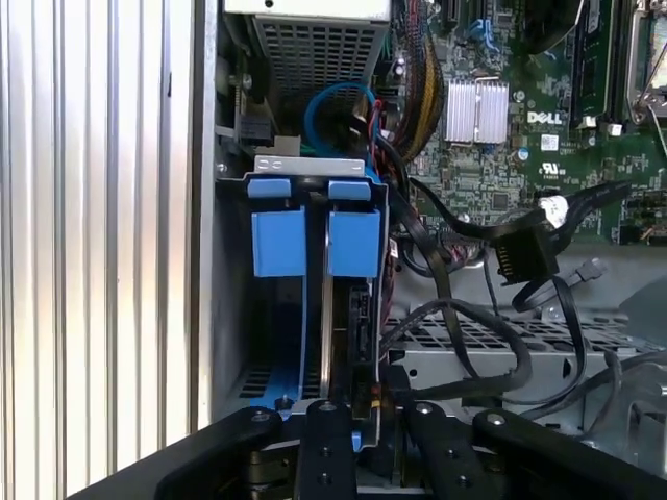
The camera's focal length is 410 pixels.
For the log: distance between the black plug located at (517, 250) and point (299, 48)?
About 0.127 m

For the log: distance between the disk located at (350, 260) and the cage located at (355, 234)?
About 0.011 m

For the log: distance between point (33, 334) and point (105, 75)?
About 0.210 m

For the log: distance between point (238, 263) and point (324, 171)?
About 0.075 m

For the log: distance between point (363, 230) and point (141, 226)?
About 0.223 m

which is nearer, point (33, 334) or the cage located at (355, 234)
The cage located at (355, 234)

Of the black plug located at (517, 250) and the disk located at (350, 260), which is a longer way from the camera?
The disk

